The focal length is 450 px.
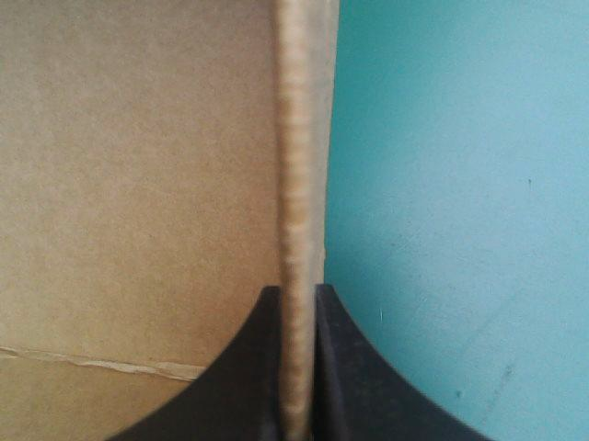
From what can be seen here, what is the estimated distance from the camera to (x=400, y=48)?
428mm

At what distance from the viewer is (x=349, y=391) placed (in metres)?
0.07

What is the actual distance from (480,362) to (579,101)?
8.88 inches

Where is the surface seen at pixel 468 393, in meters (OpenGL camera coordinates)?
(0.126, -0.140, -0.330)

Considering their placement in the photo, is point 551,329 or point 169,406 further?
point 551,329

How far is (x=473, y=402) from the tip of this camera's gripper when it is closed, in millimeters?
267

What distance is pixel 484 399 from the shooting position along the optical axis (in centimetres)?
32.6

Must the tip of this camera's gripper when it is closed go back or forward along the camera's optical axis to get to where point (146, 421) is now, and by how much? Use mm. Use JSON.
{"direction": "back", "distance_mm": 60}

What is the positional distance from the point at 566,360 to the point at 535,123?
18.5 cm

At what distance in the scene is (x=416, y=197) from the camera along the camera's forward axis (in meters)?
0.38

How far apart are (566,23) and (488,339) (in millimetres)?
280

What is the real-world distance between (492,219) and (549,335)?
0.09 m

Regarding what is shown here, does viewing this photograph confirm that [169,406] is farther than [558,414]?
No

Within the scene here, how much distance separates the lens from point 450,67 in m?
0.41

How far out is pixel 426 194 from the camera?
0.38 meters

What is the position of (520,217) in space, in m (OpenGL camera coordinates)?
(0.177, -0.014, -0.358)

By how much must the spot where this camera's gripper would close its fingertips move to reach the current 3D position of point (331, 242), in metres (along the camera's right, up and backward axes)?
(0.031, -0.005, -0.264)

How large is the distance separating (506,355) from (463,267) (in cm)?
6.8

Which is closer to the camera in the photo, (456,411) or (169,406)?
(169,406)

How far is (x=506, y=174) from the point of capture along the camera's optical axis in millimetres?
371

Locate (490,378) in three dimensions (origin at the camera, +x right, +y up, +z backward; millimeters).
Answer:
(141, -129, -329)

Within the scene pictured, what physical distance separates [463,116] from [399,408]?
14.42 inches

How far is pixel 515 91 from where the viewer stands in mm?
390

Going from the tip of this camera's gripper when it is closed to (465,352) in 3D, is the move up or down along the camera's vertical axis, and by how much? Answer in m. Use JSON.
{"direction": "down", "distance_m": 0.081}

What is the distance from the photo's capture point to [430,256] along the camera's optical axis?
0.36m
